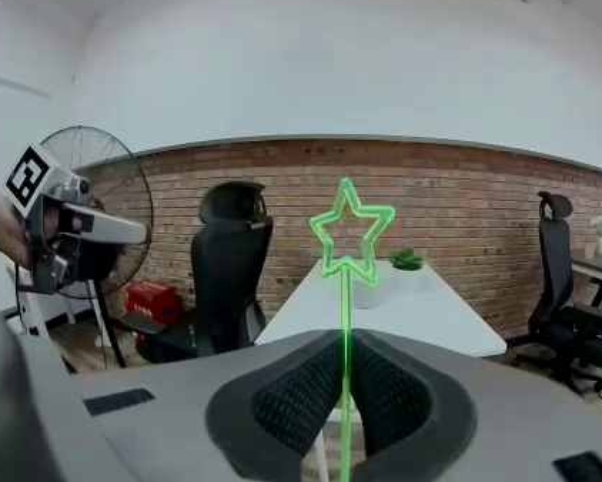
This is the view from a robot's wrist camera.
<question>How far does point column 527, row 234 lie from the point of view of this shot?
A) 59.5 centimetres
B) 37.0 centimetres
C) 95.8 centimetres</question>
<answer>C)</answer>
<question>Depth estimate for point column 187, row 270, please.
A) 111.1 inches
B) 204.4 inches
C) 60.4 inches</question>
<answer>C)</answer>
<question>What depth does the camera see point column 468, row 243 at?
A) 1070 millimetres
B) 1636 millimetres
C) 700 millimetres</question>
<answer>A)</answer>
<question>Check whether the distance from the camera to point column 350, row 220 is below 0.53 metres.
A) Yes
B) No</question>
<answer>B)</answer>
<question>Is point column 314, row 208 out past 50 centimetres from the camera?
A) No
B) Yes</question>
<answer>B)</answer>
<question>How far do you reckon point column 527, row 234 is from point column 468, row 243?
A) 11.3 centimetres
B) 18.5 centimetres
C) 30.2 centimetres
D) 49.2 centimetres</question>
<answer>D)</answer>
